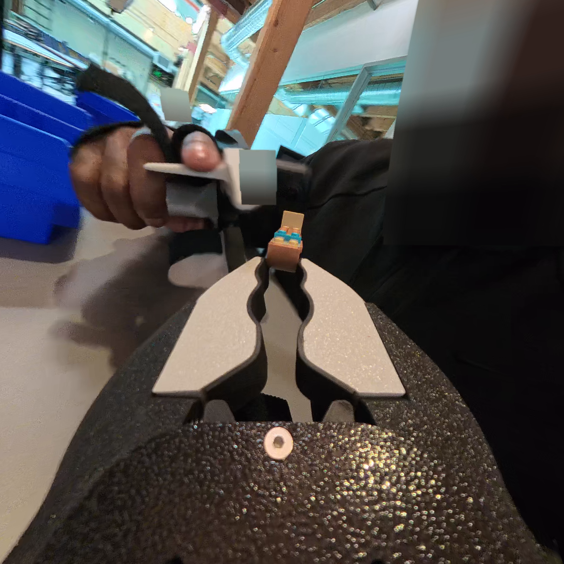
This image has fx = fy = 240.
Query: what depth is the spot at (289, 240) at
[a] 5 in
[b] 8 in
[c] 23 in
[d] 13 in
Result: [a] 5 in
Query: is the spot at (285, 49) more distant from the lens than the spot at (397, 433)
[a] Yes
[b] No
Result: [a] Yes
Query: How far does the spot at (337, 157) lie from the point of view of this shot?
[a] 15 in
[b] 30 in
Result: [a] 15 in
